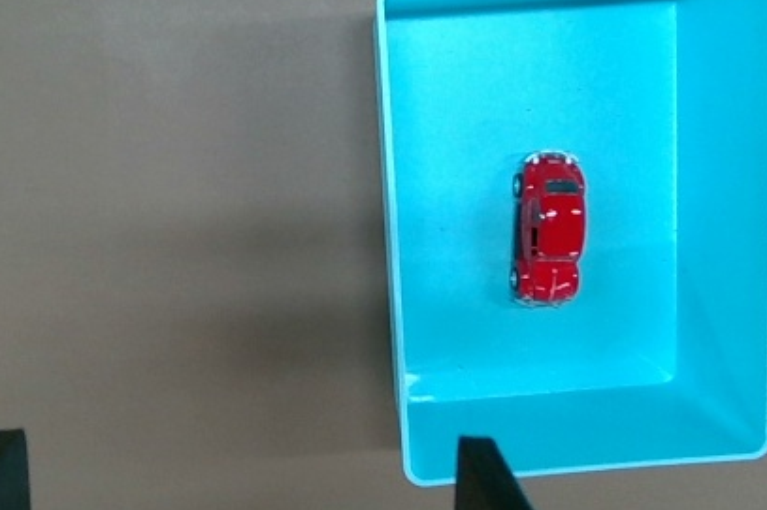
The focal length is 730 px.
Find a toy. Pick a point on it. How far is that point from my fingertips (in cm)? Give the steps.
Where the fingertips would meet: at (248, 454), depth ≈ 16.4 cm
Toy: at (549, 187), depth ≈ 50.3 cm
Forward = object depth - fingertip depth = 50.3 - 16.4 = 33.9 cm
Right of the fingertips ≈ 18.5 cm
Down from the fingertips ≈ -6.1 cm
Straight-line distance = sqrt(forward^2 + right^2 + down^2) = sqrt(33.9^2 + 18.5^2 + (-6.1)^2) = 39.1 cm
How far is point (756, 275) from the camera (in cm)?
46.1
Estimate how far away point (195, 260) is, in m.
0.545
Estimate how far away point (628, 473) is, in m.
0.571
